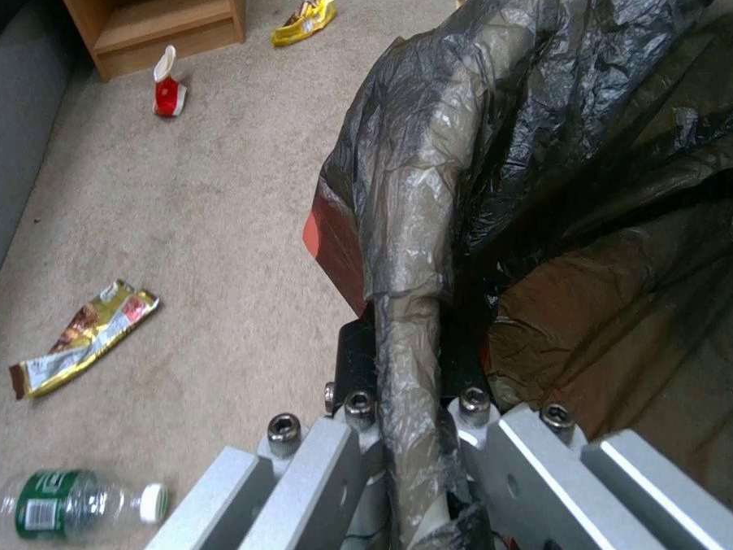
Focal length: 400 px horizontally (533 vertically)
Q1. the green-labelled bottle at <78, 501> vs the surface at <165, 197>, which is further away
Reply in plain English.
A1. The more distant is the surface at <165, 197>.

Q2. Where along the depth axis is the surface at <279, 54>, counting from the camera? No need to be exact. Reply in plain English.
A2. Roughly 979 mm.

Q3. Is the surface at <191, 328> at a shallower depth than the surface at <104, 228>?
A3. yes

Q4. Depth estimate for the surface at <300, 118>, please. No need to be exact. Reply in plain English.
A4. 835 mm.

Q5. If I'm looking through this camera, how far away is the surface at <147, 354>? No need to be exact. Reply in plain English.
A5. The surface at <147, 354> sits about 586 mm away.

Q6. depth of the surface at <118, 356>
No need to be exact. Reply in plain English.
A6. I'd say 588 mm.

